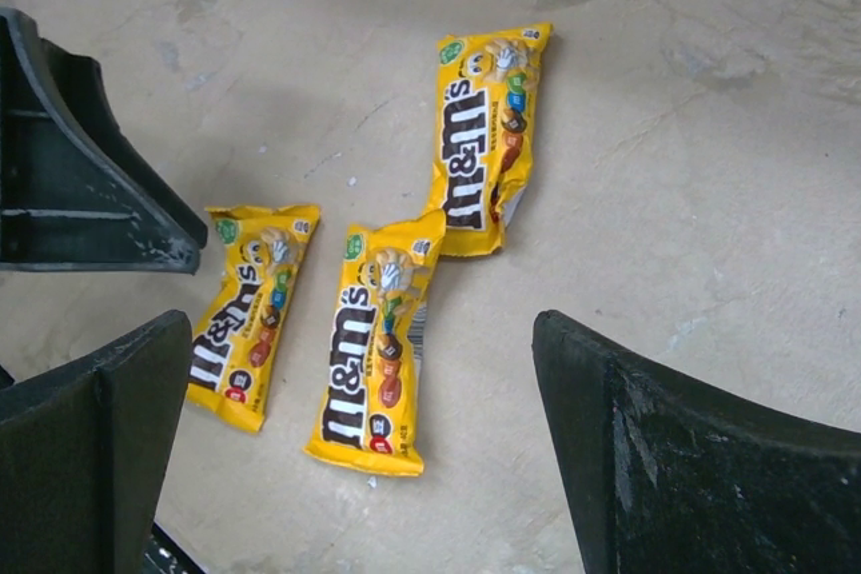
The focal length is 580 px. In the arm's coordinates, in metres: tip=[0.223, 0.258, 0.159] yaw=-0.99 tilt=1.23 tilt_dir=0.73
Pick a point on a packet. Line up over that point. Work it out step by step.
Packet: pixel (264, 234)
Where the gripper would land: (490, 378)
Error right in the picture ≈ -0.114 m
Error up in the picture ≈ 0.082 m
Picture right, in the arm's axes = (cos(yaw), sin(yaw)) = (cos(-0.99), sin(-0.99)) = (0.549, -0.836)
Picture up, in the arm's axes = (-sin(yaw), cos(yaw)) = (0.836, 0.549)
Move = error right * picture right + error up * picture up = -0.114 * (0.549, -0.836) + 0.082 * (0.836, 0.549) = (0.006, 0.140) m
Target = tip + move = (0.223, 0.258) + (0.006, 0.140) = (0.229, 0.398) m
Distance to move = sqrt(0.006^2 + 0.140^2) = 0.140 m
Lined up before the move (within 0.02 m)? 0.140 >= 0.02, so no
